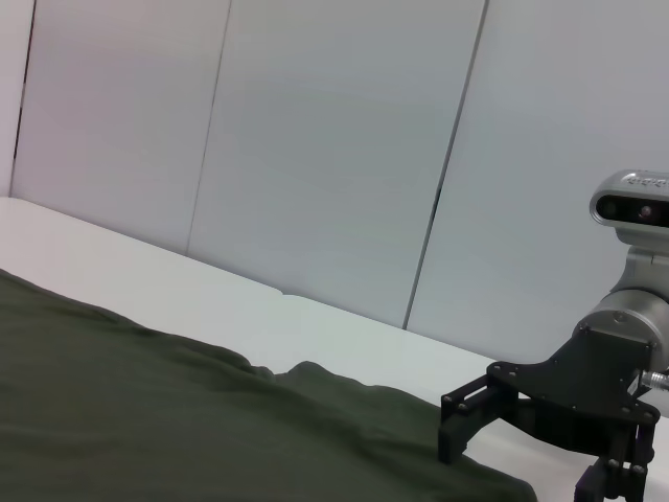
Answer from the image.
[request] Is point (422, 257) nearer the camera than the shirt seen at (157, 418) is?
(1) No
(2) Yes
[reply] (1) No
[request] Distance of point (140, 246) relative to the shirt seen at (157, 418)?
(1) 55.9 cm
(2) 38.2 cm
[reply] (1) 55.9 cm
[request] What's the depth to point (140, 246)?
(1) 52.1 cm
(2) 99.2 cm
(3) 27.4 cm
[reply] (2) 99.2 cm
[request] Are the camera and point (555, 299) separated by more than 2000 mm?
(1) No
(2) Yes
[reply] (1) No
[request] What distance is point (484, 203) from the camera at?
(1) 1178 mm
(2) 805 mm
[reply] (2) 805 mm
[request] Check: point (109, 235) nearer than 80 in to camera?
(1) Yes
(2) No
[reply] (1) Yes
